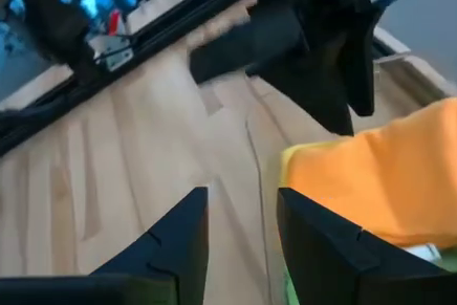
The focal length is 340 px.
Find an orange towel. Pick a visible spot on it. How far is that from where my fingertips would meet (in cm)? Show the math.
Where the fingertips would meet: pixel (252, 203), depth: about 10.9 cm
Orange towel: pixel (405, 177), depth: about 26.8 cm
Ahead = object depth - fingertip depth = 26.8 - 10.9 = 15.9 cm
Right of the fingertips: about 13.6 cm
Down from the fingertips: about 0.7 cm
Distance = sqrt(ahead^2 + right^2 + down^2) = sqrt(15.9^2 + 13.6^2 + 0.7^2) = 20.9 cm
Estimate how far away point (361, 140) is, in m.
0.299
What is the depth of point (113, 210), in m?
0.467
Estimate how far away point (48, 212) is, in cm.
51.9
